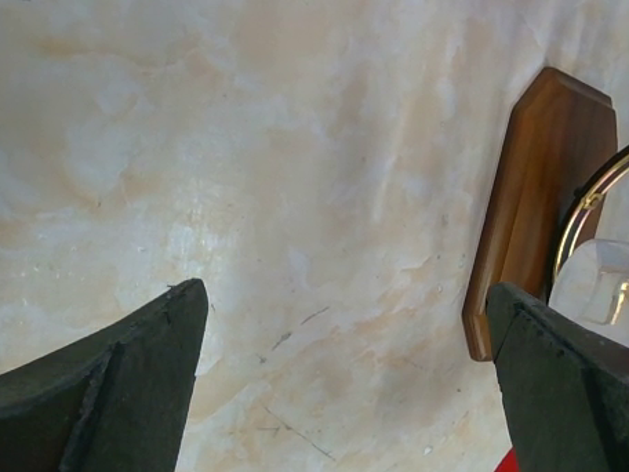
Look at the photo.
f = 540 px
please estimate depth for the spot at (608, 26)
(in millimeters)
The depth is 398 millimeters.
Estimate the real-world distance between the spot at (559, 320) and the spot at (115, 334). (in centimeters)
They're about 9.0 centimeters apart.
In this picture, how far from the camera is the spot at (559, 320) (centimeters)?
11.0 centimeters.
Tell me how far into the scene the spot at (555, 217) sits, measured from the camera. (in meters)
The depth is 0.389 meters.
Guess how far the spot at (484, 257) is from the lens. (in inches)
About 14.4 inches from the camera.
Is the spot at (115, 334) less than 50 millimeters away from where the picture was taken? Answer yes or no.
No
